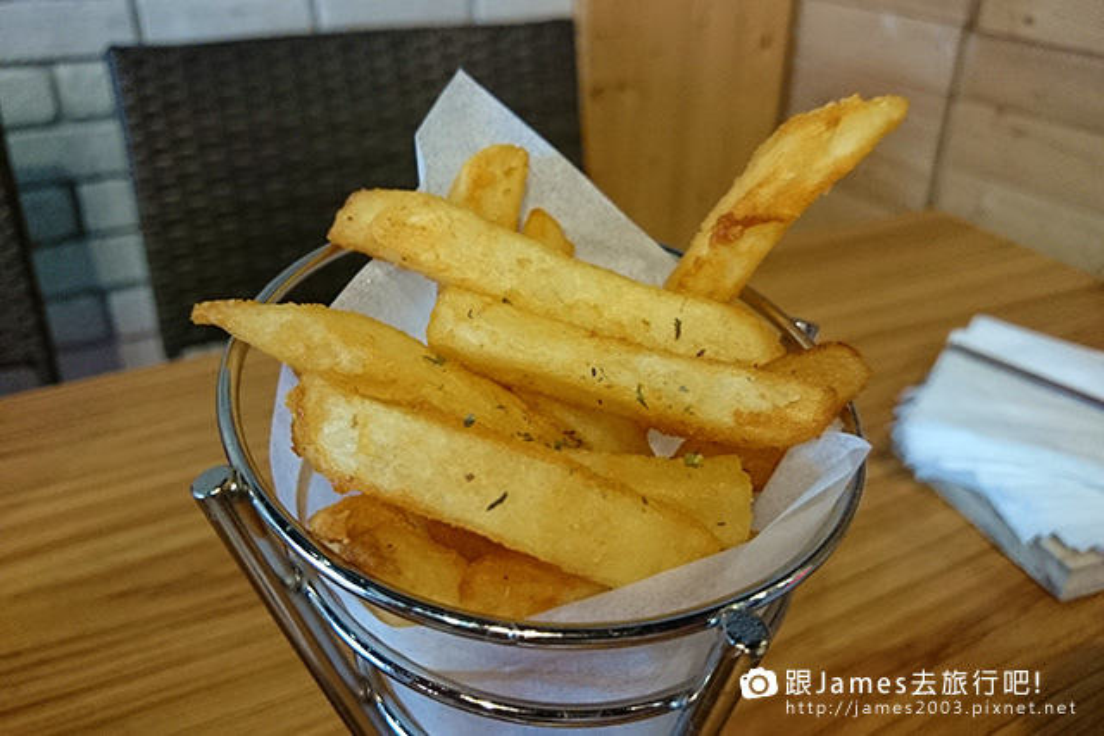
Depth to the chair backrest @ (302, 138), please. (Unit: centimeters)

108.1

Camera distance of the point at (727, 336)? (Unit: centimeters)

58.0

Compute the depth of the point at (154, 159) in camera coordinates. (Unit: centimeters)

101.7

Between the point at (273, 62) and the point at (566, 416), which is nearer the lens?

point at (566, 416)

